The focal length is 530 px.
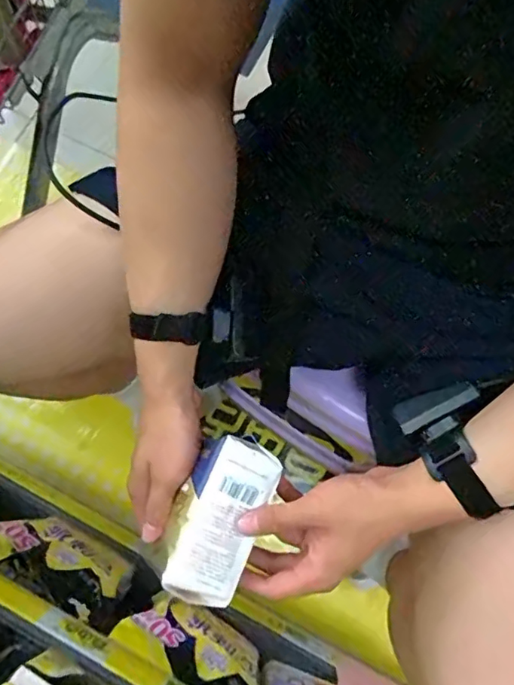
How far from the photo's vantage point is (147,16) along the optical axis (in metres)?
0.352

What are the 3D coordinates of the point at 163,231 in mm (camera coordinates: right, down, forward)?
(-73, -87, 416)

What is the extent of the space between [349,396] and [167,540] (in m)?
0.258

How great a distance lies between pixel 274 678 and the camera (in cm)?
72.6

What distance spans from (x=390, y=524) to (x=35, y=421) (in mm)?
868

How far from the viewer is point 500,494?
1.232 ft

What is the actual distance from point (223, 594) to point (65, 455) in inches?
29.47

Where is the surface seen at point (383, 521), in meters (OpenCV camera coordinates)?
(0.093, 0.132, 0.392)

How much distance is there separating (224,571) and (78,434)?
0.766 m

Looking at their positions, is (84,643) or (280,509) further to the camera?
(84,643)

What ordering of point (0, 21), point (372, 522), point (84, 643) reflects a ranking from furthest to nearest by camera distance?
1. point (0, 21)
2. point (84, 643)
3. point (372, 522)

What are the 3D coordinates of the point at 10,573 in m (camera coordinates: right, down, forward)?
(-0.278, 0.262, 0.603)

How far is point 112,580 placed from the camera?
2.294 ft

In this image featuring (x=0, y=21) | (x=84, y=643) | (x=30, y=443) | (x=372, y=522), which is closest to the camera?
(x=372, y=522)

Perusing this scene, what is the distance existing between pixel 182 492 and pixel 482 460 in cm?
22.8

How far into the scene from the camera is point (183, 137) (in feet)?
1.299

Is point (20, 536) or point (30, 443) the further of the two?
point (30, 443)

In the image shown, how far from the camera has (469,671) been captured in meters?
0.404

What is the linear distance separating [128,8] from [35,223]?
0.650ft

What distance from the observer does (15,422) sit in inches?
41.71

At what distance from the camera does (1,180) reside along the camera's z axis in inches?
43.04

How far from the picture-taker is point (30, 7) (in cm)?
68.1

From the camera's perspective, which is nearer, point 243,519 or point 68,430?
point 243,519
